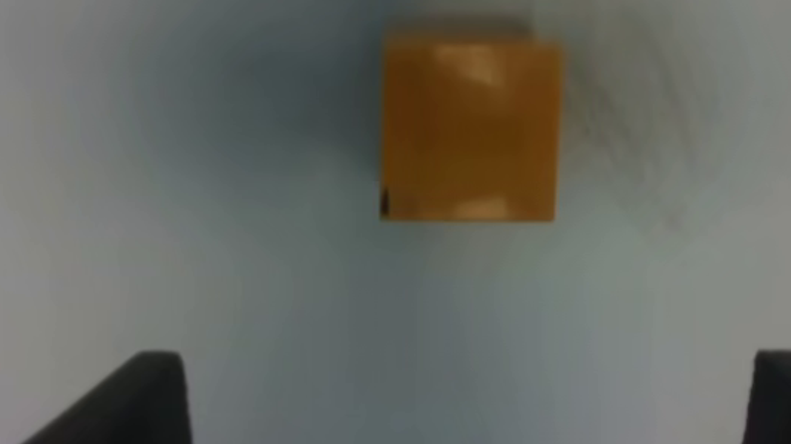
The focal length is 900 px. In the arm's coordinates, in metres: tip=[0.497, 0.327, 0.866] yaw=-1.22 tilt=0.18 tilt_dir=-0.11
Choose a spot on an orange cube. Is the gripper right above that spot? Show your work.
Orange cube: at (471, 94)
Where the gripper would land: (433, 201)
Offset right in the image ≈ 0.009 m
Offset up in the image ≈ 0.025 m
Image right, in the arm's axes = (cos(yaw), sin(yaw)) = (cos(-1.22), sin(-1.22)) = (0.344, -0.939)
Image up, in the arm's axes = (-sin(yaw), cos(yaw)) = (0.939, 0.344)
Move = offset right × image right + offset up × image up = 0.009 × (0.344, -0.939) + 0.025 × (0.939, 0.344) = (0.027, 0.000) m
Goal = tip + move = (0.497, 0.327) + (0.027, 0.000) = (0.524, 0.327) m
Length of the move = √(0.027² + 0.000²) = 0.027 m
Lined up (within 0.02 m)? 0.027 ≥ 0.02, so no
